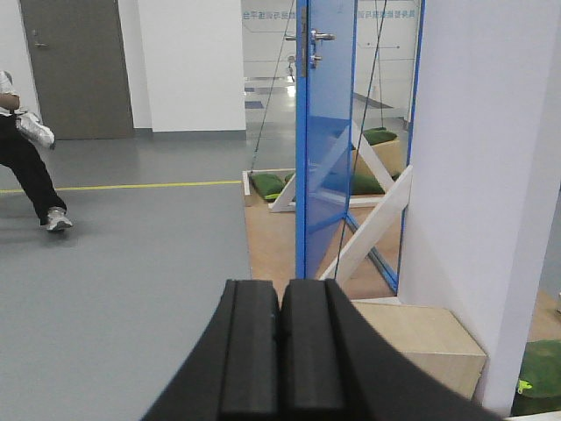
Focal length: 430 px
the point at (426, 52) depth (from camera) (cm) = 140.7
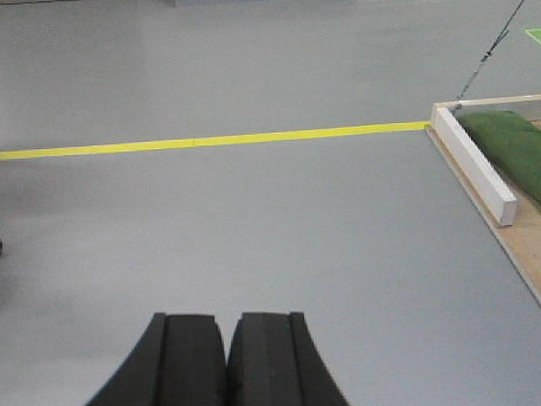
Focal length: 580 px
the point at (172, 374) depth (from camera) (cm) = 10.6
